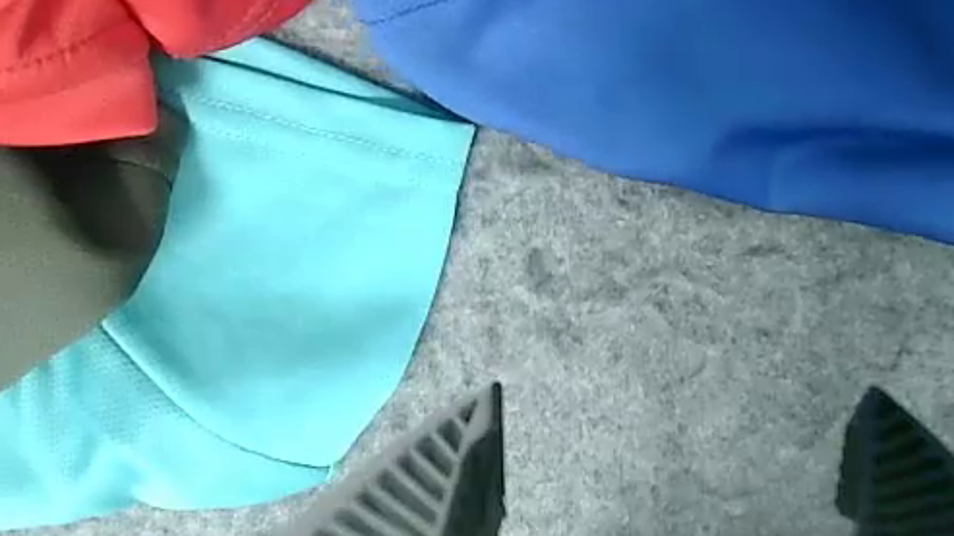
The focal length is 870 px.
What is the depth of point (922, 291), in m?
0.235
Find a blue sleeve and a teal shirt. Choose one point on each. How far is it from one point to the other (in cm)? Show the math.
Blue sleeve: at (699, 55), depth: about 21.7 cm
Teal shirt: at (254, 304), depth: about 22.0 cm
Difference across the image: about 12.8 cm
Depth difference = 22.0 - 21.7 = 0.3 cm
Straight-line distance = sqrt(difference across the image^2 + depth difference^2) = sqrt(12.8^2 + 0.3^2) = 12.8 cm
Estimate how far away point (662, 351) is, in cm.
23.6
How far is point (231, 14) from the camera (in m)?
0.193
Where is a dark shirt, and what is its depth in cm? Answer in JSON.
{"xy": [41, 269], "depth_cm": 18.3}
